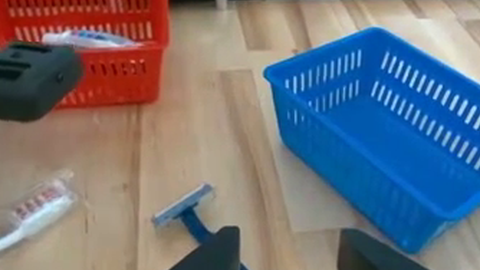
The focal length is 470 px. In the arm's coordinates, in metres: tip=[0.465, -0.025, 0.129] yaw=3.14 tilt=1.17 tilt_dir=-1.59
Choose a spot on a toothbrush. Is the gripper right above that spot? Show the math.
Toothbrush: at (43, 207)
Spot straight below the gripper: below the image
Error right in the image ≈ -0.133 m
Error up in the image ≈ 0.115 m
Image right, in the arm's axes = (cos(yaw), sin(yaw)) = (cos(3.14), sin(3.14)) = (-1.000, 0.002)
Image up, in the arm's axes = (-sin(yaw), cos(yaw)) = (-0.002, -1.000)
Move = error right × image right + error up × image up = -0.133 × (-1.000, 0.002) + 0.115 × (-0.002, -1.000) = (0.133, -0.115) m
New position = tip + move = (0.465, -0.025) + (0.133, -0.115) = (0.598, -0.140) m
Length of the move = √(0.133² + (-0.115)²) = 0.176 m
Lined up (within 0.02 m)? 0.176 ≥ 0.02, so no
